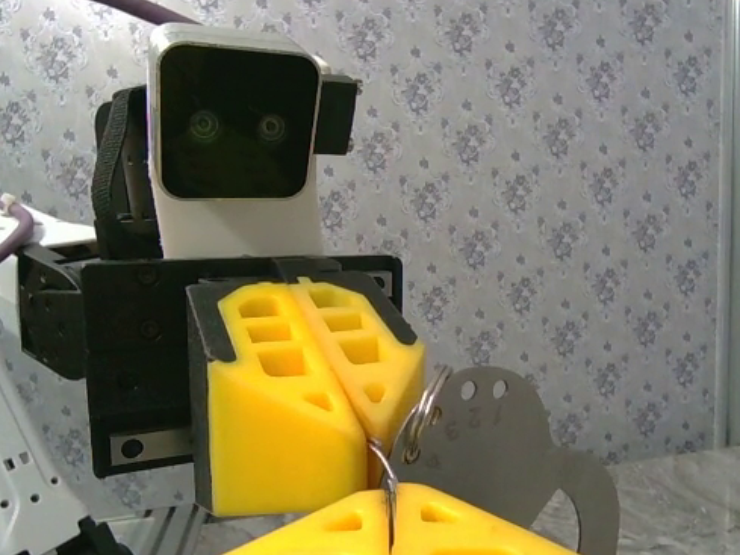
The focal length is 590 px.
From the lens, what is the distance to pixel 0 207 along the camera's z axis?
1.174 feet

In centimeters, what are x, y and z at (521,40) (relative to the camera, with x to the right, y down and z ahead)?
(18.5, -28.9, 72.2)

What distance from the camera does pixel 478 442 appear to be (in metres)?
0.115

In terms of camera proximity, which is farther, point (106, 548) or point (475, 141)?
point (475, 141)

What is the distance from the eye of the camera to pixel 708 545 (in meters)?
0.571

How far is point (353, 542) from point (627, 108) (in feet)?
2.593

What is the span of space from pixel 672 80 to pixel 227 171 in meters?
0.753

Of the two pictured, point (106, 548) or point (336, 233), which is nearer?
point (106, 548)

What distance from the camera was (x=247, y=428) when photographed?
11.8 cm

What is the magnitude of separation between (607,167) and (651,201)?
0.078 m

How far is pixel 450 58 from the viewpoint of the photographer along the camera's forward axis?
0.716 m

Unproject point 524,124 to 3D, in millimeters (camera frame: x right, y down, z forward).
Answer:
(192, -190, 736)

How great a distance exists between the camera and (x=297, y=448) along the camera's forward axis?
0.374 ft

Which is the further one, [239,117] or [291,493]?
[239,117]

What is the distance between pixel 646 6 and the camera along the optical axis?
73.1 centimetres

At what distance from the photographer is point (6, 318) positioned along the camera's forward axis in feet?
1.038

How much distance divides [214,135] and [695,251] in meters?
0.784

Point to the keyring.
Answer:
(424, 407)

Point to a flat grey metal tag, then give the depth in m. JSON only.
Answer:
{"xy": [510, 454], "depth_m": 0.117}
